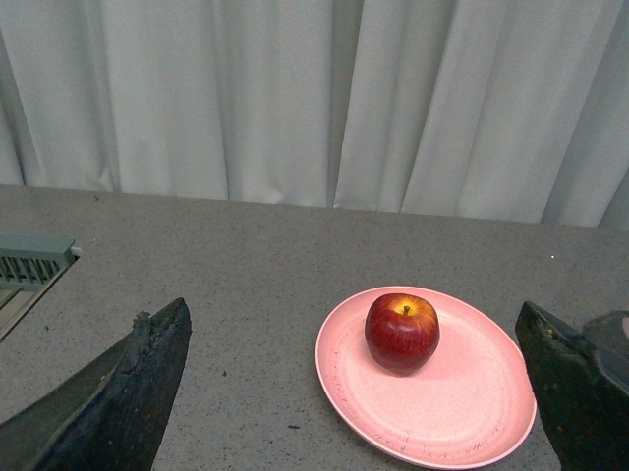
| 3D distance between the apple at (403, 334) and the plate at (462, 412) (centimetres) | 9.9 |
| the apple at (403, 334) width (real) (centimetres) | 7.5 |
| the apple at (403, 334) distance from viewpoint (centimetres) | 38.9 |
